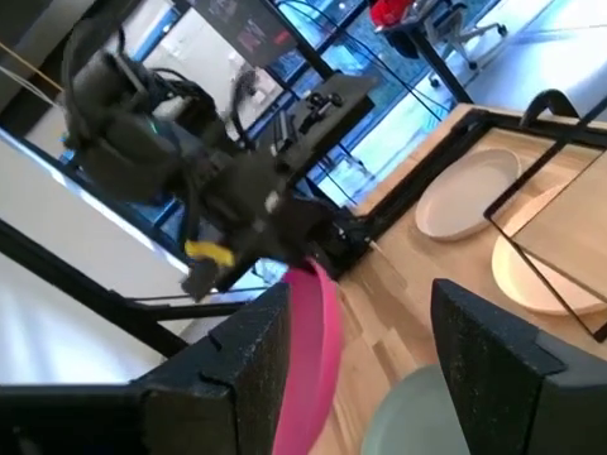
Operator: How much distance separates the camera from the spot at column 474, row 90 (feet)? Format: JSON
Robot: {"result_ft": 9.5}
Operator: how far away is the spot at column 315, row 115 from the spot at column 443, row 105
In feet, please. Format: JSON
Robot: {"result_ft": 7.1}
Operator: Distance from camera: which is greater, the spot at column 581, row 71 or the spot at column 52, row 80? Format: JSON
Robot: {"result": "spot at column 52, row 80"}
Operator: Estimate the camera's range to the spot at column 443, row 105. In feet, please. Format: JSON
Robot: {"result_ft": 9.8}
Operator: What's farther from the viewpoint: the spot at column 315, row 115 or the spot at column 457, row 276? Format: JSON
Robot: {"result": "spot at column 315, row 115"}
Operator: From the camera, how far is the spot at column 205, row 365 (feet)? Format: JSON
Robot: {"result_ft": 0.2}
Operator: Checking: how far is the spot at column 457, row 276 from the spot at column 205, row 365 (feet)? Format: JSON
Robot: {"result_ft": 1.8}
